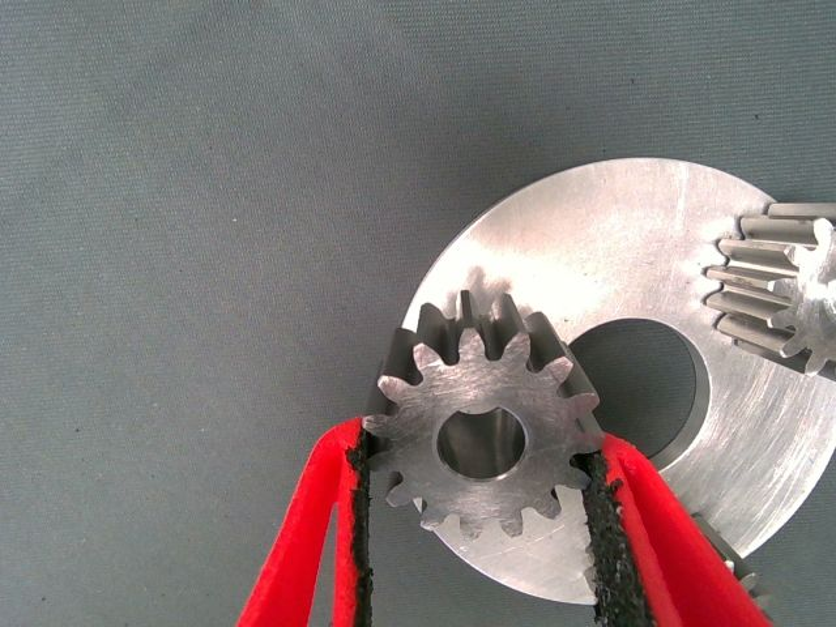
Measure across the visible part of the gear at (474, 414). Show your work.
Actual size: about 3.6 cm
Edge pixels: (379, 379), (579, 453)
Size in pixels = sqrt((579 - 379)^2 + (453 - 379)^2) = 213 px
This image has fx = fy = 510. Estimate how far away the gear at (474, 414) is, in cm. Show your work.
Depth = focal length * actual size / size in pixels = 510 * 3.6 / 213 = 8.6 cm
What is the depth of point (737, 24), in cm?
12.4
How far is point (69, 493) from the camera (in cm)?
15.1
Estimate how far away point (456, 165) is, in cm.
13.1
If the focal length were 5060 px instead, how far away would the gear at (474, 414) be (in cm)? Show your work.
Depth = focal length * actual size / size in pixels = 5060 * 3.6 / 213 = 85.5 cm
